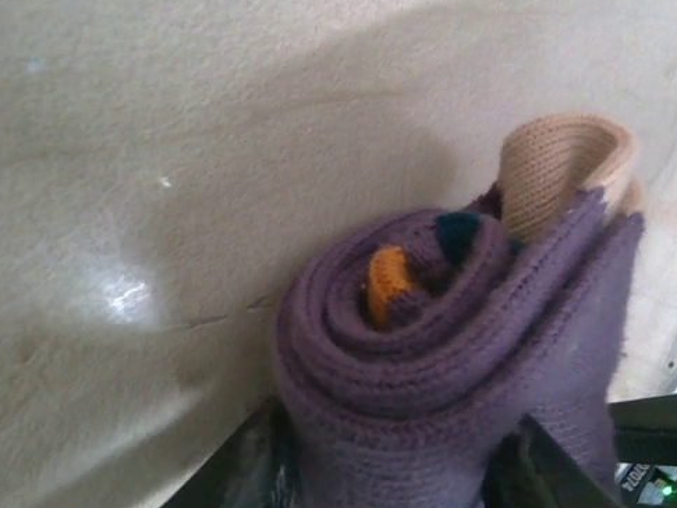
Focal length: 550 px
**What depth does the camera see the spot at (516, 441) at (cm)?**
7.2 centimetres

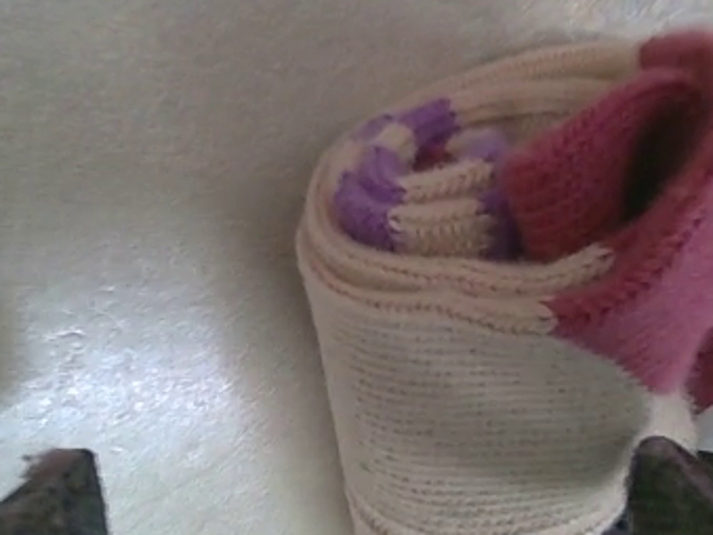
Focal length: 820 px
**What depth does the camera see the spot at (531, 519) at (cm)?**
11.2 centimetres

